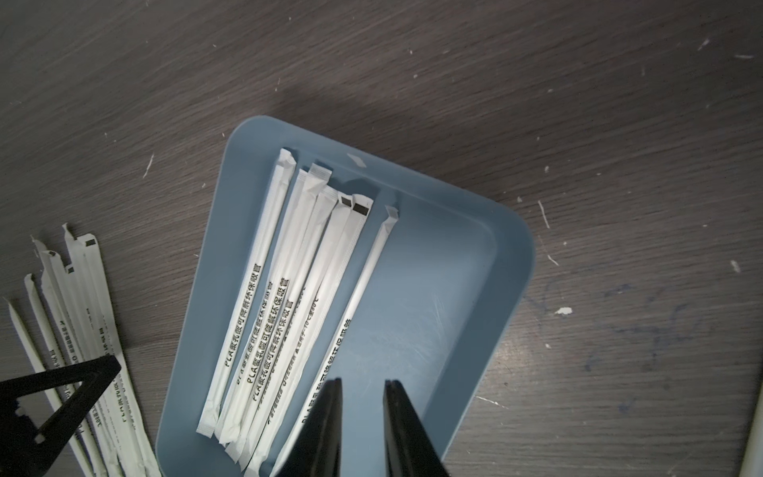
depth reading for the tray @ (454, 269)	172 millimetres
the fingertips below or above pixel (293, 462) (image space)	above
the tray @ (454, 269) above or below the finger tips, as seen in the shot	above
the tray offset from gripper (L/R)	53 millimetres to the right
